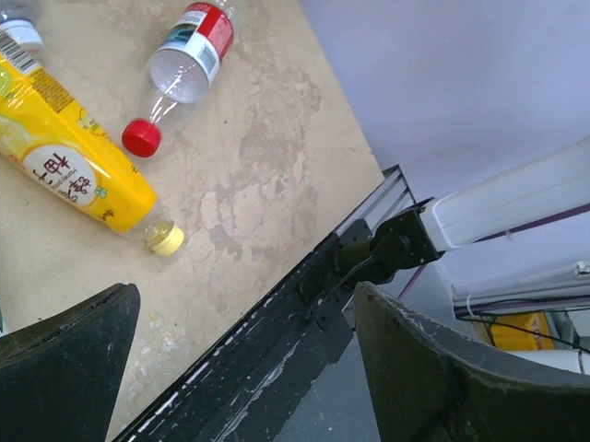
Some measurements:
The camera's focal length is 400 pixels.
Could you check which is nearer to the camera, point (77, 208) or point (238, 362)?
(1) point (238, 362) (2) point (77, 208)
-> 2
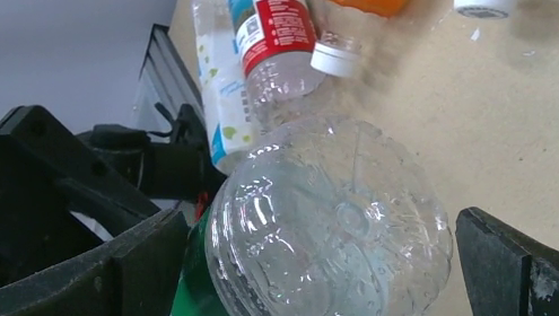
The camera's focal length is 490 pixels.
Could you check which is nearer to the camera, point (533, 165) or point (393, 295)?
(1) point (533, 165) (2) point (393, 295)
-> 2
